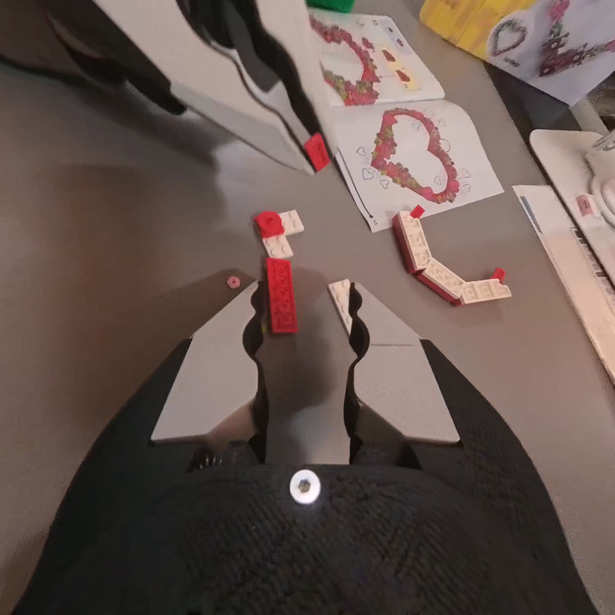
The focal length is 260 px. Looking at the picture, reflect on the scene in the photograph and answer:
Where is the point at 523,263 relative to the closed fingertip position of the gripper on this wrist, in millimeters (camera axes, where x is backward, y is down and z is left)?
(-81, -27, -196)

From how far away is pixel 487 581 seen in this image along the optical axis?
39 millimetres

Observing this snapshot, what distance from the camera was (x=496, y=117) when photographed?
29.8cm

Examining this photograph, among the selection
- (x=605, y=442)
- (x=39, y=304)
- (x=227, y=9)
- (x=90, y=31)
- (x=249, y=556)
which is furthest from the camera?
(x=605, y=442)

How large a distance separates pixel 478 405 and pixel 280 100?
24.6 cm

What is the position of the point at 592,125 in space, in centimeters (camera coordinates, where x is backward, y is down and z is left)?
(-35.7, -25.3, -39.4)

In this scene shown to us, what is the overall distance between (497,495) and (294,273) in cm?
14.4

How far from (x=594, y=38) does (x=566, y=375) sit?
0.391 metres

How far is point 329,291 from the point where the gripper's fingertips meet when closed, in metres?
0.028

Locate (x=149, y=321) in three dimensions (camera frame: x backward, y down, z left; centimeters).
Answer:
(-14.2, 0.8, 8.7)

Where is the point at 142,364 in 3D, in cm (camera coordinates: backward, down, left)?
(-13.5, 3.0, 8.6)

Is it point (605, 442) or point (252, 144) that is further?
point (605, 442)

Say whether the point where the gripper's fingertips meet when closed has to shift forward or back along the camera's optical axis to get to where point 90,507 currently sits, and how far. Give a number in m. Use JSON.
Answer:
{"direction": "back", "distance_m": 0.103}

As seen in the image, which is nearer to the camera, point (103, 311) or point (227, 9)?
point (227, 9)

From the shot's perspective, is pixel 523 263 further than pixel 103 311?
Yes

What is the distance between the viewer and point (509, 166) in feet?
0.904

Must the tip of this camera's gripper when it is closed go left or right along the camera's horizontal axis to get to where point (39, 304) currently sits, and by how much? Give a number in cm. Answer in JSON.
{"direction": "left", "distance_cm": 13.6}

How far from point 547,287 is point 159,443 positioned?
1.013 feet

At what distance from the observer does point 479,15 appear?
0.970 feet

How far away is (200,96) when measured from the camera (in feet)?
0.332

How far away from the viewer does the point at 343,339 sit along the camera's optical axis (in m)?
0.168

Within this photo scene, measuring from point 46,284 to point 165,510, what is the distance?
149 millimetres

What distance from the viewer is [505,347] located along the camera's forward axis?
199 mm

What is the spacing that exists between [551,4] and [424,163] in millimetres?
251

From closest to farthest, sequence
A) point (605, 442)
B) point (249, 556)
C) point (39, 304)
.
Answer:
point (249, 556), point (39, 304), point (605, 442)

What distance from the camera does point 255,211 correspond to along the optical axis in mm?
180

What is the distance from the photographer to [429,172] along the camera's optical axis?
0.237 meters
